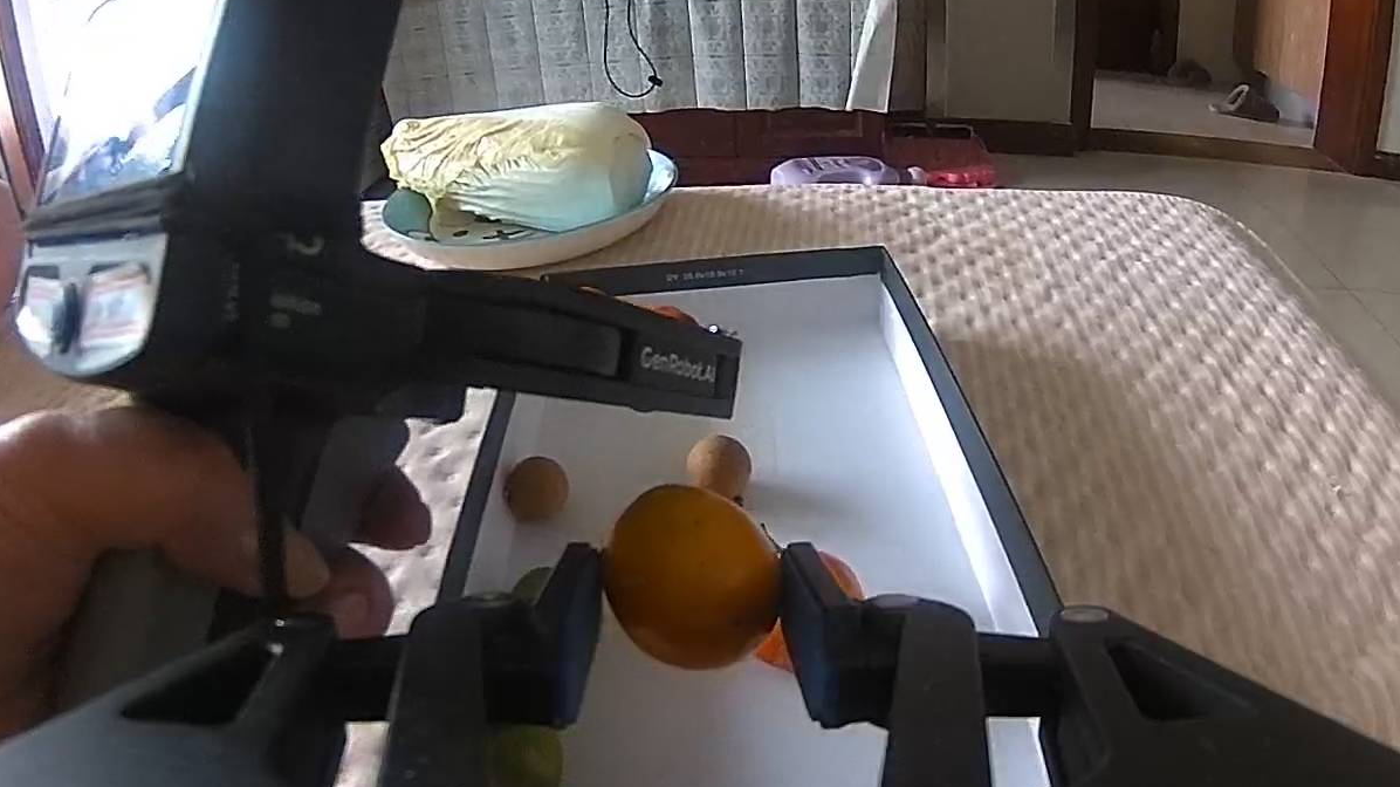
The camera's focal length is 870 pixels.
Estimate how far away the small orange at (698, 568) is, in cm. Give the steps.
Physical size ≈ 2.5 cm
Endpoints: (631, 636), (748, 519)
Size in the image = sqrt((748 - 631)^2 + (636 - 519)^2) = 165 px
Depth = focal length * physical size / size in the image = 870 * 2.5 / 165 = 13.2 cm
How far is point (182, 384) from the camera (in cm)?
11.5
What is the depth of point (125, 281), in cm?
10.8
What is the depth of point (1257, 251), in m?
0.494
